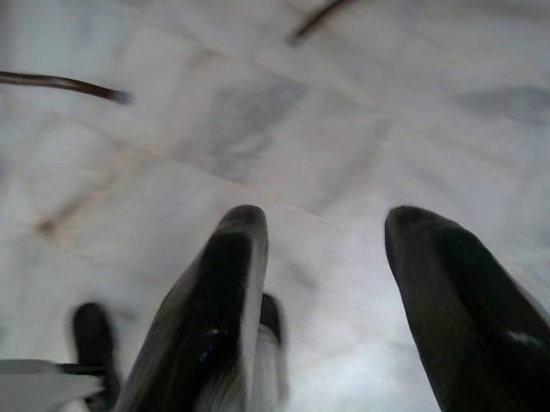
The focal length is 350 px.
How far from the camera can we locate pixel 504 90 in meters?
0.780

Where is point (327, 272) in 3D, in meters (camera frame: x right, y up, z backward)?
(0.094, -0.124, -0.626)

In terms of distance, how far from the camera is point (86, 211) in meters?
0.710

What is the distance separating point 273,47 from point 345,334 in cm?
63.0

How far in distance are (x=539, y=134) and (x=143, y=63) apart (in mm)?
904

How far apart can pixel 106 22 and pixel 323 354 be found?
0.874 metres

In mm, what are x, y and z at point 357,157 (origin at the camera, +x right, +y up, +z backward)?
(164, 92, -691)

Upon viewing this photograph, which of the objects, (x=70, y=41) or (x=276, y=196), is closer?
(x=276, y=196)

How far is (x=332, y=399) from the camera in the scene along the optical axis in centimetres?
57.2

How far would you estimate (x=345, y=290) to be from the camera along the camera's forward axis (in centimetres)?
61.5

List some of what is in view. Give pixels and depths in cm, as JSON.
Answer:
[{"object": "grey marble floor", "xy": [259, 112], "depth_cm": 73.9}]

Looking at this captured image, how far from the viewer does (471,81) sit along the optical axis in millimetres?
782

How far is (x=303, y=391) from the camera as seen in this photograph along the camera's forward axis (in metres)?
0.578

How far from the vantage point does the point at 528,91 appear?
2.558ft

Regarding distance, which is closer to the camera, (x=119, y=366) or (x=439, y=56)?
(x=119, y=366)

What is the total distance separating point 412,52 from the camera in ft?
2.602

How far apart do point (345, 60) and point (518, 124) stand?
409 mm
